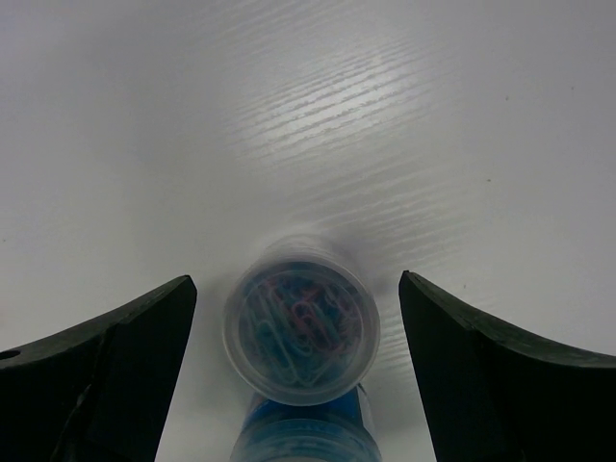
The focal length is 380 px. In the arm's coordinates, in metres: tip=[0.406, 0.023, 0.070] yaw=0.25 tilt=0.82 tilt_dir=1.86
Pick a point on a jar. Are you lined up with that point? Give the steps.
Jar: pixel (301, 332)
Spot straight below the gripper: (296, 282)
Error right in the picture ≈ 0.002 m
Error up in the picture ≈ -0.018 m
Picture right, in the arm's axes = (cos(yaw), sin(yaw)) = (cos(0.25), sin(0.25)) = (0.969, 0.247)
Picture up, in the arm's axes = (-sin(yaw), cos(yaw)) = (-0.247, 0.969)
Move = error right × picture right + error up × picture up = 0.002 × (0.969, 0.247) + (-0.018) × (-0.247, 0.969) = (0.006, -0.017) m
New position = tip + move = (0.406, 0.023) + (0.006, -0.017) = (0.412, 0.006) m
Length of the move = √(0.006² + (-0.017)²) = 0.018 m
Lined up (within 0.02 m)? 0.018 < 0.02, so yes
